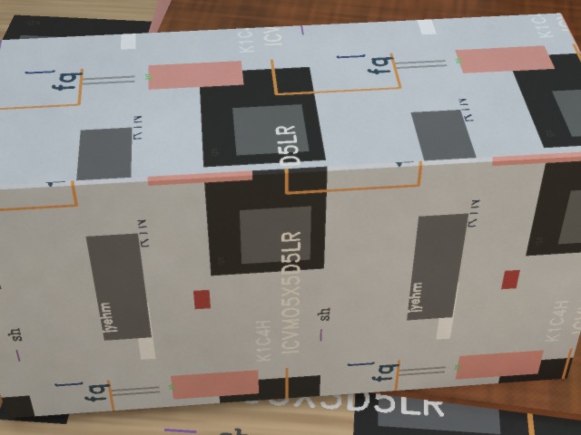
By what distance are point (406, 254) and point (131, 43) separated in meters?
0.097

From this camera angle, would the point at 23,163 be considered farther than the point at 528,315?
No

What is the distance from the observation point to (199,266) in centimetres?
28.5

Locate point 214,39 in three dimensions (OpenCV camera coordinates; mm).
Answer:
(-21, -50, 306)

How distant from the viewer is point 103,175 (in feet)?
0.865

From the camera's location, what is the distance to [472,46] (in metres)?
0.304

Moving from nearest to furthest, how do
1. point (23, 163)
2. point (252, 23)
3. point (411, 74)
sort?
point (23, 163) < point (411, 74) < point (252, 23)

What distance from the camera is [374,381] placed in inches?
12.82

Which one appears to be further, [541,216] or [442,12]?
[442,12]

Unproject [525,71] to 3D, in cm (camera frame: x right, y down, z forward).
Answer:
(6.4, -4.0, 29.5)

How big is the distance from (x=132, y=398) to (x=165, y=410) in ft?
0.042

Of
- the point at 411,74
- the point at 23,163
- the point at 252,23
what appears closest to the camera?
the point at 23,163

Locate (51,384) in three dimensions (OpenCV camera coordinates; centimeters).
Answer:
(-6.9, 4.8, 31.3)

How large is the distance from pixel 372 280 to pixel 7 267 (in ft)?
0.317

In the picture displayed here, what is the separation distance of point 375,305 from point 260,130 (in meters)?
0.062

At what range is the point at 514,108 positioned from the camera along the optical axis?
0.929ft

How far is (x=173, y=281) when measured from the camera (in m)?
0.288

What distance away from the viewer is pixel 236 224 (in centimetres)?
27.6

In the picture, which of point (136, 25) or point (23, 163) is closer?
point (23, 163)

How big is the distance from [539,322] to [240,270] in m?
0.091

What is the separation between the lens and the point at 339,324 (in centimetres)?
30.6

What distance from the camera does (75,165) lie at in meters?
0.266

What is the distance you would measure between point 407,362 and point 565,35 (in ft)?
0.344
